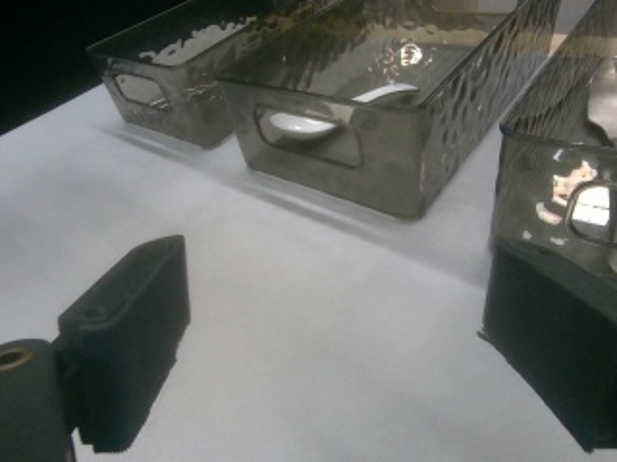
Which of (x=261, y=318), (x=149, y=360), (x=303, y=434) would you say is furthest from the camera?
(x=261, y=318)

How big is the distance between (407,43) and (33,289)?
416 mm

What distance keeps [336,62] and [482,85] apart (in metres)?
0.159

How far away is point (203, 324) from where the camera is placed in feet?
0.752

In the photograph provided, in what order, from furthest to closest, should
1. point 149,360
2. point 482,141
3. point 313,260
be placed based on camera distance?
point 482,141, point 313,260, point 149,360

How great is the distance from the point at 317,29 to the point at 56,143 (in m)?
0.293

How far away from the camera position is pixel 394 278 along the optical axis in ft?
0.753

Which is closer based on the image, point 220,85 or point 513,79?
point 220,85

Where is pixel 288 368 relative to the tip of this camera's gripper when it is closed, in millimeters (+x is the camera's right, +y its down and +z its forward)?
(-16, 60, 88)

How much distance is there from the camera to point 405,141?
0.714 feet

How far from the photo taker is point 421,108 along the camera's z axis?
20.6 centimetres

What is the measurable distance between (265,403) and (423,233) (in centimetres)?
13.1

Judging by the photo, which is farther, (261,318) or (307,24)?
(307,24)

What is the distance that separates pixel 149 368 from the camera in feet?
0.246

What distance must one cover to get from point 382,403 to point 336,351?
0.033 metres

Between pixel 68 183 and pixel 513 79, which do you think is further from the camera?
pixel 68 183

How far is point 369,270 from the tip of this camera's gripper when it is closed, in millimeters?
128

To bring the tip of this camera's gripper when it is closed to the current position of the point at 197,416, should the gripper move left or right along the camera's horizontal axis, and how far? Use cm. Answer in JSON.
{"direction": "left", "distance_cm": 5.7}

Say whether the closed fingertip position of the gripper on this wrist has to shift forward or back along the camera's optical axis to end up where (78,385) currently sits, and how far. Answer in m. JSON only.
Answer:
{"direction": "back", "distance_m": 0.050}

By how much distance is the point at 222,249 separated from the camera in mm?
270

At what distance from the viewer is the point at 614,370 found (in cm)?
6.6

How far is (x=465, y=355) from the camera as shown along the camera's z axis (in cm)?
19.1

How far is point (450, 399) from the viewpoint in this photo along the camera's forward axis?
0.178 metres

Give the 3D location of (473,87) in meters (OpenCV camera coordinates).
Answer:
(0.099, -0.086, 0.252)

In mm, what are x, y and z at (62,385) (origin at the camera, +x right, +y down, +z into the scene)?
(-36, 23, 61)

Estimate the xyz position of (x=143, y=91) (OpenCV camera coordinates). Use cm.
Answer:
(-14.7, -12.4, 36.8)
